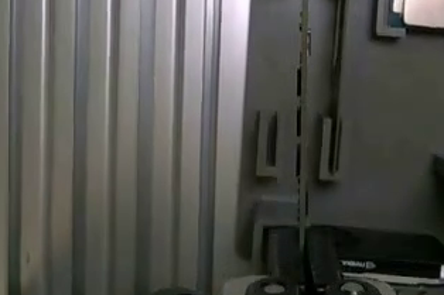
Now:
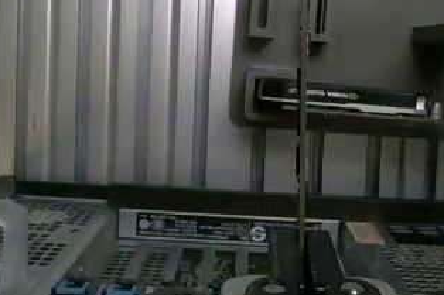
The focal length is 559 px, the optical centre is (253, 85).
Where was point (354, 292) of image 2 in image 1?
on the gripper
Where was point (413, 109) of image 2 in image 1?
[437, 278]
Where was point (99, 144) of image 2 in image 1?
[97, 278]
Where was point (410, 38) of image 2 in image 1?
[431, 167]
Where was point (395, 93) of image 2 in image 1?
[416, 259]
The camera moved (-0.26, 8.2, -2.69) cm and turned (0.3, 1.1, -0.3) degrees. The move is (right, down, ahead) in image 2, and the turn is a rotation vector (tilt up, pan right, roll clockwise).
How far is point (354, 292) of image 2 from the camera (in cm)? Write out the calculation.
Same point in image 1: it moves with the camera, so can't triangulate
Depth by eye ≈ 10.8 cm
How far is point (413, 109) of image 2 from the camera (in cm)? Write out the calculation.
Same point in image 1: (437, 278)
Lens distortion: small
With the camera's turn undone = (437, 278) rotated by (-0.3, -1.1, 0.3) degrees = (424, 281)
Parallax in y = 281 - 109 = 172 px
Pixels from centre = 281 - 85 = 196 px
Depth = (focal length * move down - pixels from centre * move ahead) / parallax = (559 * 8.2 - 196 * (-2.69)) / 172 = (4583.8 - (-527.24)) / 172 = 5111.04 / 172 = 29.7 cm
